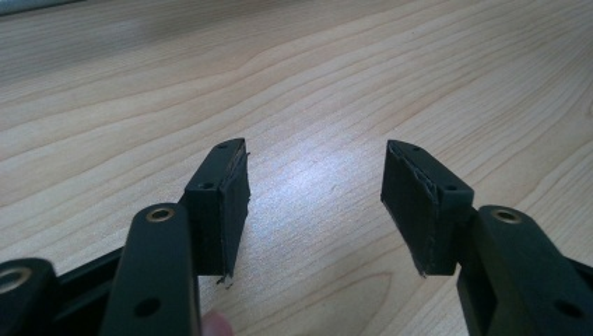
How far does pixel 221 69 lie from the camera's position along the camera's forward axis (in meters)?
0.156

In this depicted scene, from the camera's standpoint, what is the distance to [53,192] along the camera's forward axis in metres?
0.114

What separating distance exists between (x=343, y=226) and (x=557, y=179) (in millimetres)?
126

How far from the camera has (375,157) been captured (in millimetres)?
147

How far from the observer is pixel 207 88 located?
0.488 ft

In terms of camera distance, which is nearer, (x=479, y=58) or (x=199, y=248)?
(x=199, y=248)

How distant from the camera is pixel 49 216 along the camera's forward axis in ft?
0.360

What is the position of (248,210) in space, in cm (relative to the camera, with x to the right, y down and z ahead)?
(-2.0, 1.7, 12.4)

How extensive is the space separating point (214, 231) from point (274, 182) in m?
0.057

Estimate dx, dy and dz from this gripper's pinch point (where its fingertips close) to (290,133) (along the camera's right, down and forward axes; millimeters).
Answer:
(-8, -12, 38)

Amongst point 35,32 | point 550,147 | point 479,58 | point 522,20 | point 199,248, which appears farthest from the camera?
point 522,20

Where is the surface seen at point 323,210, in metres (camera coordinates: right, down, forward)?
(0.012, 0.018, 0.130)

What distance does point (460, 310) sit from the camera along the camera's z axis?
0.391 ft

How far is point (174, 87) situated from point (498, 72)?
199 mm

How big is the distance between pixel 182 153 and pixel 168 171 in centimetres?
1.0

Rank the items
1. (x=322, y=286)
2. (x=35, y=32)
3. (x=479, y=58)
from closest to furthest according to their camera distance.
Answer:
(x=322, y=286) < (x=35, y=32) < (x=479, y=58)

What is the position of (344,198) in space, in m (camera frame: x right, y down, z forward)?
(0.021, 0.013, 0.134)

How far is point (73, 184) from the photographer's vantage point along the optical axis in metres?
0.116

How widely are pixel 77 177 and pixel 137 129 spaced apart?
0.097ft

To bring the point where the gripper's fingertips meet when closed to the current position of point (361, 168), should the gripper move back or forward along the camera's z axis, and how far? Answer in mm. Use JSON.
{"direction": "forward", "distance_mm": 35}

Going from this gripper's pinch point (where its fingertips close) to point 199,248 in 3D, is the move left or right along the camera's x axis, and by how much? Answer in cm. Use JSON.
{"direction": "left", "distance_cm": 3.0}

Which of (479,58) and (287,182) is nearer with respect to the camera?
(287,182)

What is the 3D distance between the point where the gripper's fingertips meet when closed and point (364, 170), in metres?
0.045

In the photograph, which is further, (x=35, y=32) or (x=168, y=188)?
(x=35, y=32)

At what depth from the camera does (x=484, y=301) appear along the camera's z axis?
6.6 cm

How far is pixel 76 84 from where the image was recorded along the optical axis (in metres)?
0.137
